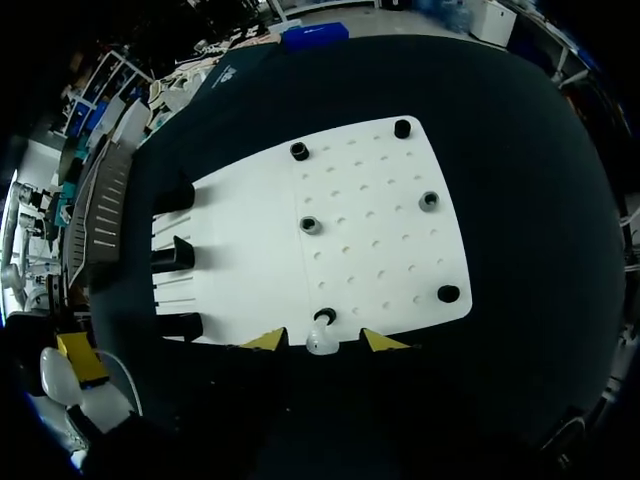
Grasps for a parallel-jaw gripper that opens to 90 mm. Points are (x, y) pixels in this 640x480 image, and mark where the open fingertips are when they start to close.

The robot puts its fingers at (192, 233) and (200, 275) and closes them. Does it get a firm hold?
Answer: Yes

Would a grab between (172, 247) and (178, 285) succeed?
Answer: No

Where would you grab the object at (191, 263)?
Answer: [[191, 282], [197, 227]]

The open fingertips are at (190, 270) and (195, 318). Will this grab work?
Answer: No

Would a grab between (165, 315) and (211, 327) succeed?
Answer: Yes

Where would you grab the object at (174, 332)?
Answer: [[182, 300], [190, 344]]

